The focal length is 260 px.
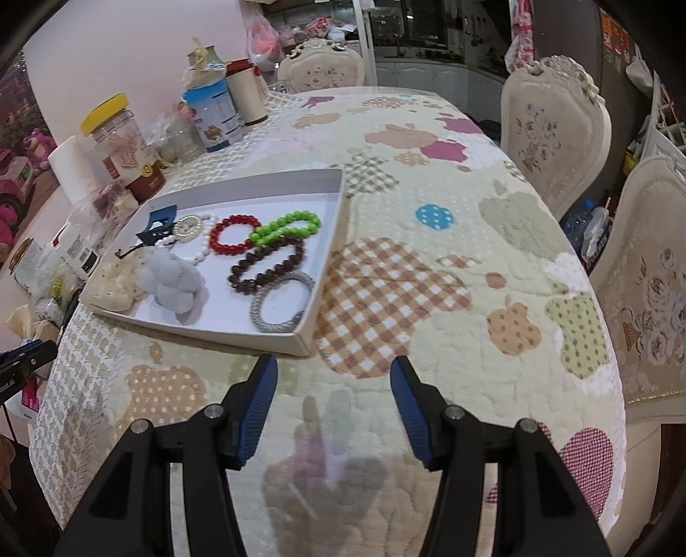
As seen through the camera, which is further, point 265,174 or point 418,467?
point 265,174

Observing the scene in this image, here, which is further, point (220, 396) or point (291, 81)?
point (291, 81)

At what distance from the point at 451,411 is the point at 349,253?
0.179 metres

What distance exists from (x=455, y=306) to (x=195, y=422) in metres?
0.187

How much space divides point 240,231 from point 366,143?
0.255 m

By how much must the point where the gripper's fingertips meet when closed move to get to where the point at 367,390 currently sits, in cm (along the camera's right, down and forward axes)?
(2.3, 2.8, 3.4)

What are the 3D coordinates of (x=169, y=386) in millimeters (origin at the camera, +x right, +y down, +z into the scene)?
(-137, 80, 183)

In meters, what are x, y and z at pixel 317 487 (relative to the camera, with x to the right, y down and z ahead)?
(-0.008, 0.120, 0.130)

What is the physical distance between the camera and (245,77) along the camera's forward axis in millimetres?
456

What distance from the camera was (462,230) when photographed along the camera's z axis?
233 millimetres

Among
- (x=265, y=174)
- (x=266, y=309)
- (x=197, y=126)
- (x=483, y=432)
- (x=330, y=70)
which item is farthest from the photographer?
(x=330, y=70)

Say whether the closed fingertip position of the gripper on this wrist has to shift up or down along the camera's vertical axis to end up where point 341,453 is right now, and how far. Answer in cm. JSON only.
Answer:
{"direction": "down", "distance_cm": 6.3}

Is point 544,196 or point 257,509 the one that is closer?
point 257,509

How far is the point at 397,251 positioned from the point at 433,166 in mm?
180

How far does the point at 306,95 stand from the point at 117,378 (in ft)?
3.002

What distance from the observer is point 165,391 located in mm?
181

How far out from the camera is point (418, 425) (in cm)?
7.8

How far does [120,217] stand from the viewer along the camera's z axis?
361 millimetres

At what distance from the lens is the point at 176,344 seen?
20.8 centimetres

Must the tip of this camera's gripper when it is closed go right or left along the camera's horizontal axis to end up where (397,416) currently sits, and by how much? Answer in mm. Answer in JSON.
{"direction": "right", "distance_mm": 41}

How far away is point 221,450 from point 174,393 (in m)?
0.157

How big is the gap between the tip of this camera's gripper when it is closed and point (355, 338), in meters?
0.060

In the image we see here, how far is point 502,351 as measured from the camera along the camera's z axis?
15.9 cm

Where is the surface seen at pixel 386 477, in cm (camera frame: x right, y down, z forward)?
(3.4, 11.1, 12.8)

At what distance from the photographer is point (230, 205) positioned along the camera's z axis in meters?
0.322

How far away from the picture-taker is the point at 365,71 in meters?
1.081

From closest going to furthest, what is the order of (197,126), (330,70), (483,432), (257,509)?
(483,432), (257,509), (197,126), (330,70)
